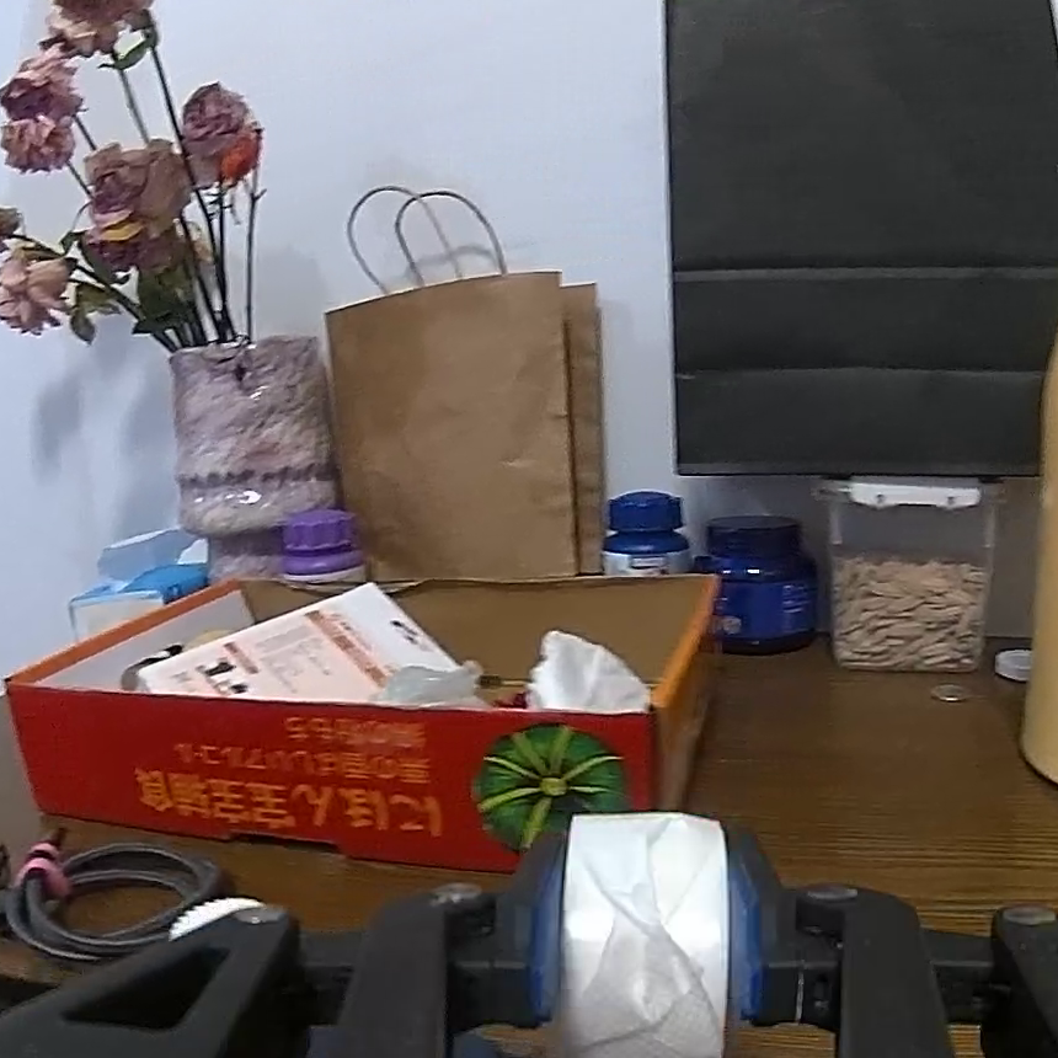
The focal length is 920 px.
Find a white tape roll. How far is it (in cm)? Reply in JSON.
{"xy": [644, 934], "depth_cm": 10.8}
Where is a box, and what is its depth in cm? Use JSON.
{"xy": [357, 779], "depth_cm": 34.7}
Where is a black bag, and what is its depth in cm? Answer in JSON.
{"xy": [870, 212], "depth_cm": 49.8}
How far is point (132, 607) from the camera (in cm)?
65.8
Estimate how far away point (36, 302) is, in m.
0.55
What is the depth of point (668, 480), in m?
0.69
